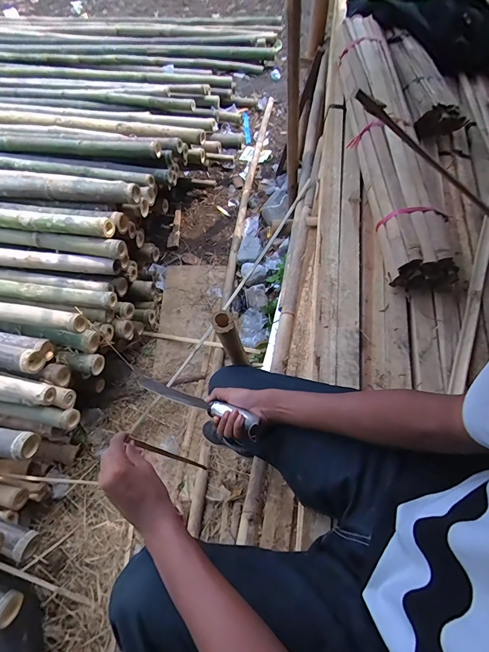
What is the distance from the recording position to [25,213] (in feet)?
4.482

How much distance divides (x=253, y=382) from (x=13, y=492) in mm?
1151

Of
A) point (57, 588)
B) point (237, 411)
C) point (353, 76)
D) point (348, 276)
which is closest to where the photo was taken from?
point (237, 411)

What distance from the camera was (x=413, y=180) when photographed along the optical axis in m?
0.839

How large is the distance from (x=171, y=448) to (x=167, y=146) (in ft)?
4.719

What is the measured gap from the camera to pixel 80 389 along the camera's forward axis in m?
1.539

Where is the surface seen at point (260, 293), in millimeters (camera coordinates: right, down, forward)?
(83, -168, 1721)

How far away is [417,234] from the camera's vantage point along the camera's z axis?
0.746m

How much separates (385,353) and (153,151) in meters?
1.457

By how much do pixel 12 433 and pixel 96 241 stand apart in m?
0.760

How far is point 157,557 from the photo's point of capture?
418 millimetres

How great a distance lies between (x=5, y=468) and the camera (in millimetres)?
1344

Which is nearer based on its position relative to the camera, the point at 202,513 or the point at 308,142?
the point at 202,513

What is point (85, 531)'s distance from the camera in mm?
1319

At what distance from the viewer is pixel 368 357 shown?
2.431ft

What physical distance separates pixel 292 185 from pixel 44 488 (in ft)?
5.408

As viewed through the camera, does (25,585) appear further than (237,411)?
Yes

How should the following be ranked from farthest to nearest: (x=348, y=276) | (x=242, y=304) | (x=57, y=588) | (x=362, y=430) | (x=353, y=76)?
(x=242, y=304), (x=57, y=588), (x=353, y=76), (x=348, y=276), (x=362, y=430)

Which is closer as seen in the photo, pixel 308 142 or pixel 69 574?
pixel 69 574

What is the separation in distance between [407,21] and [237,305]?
136.6 centimetres

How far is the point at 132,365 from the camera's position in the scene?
1678 millimetres

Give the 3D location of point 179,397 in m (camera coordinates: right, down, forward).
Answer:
(-0.132, 0.145, 0.684)

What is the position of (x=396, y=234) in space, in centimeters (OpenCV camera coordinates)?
(34.8, -20.8, 76.7)
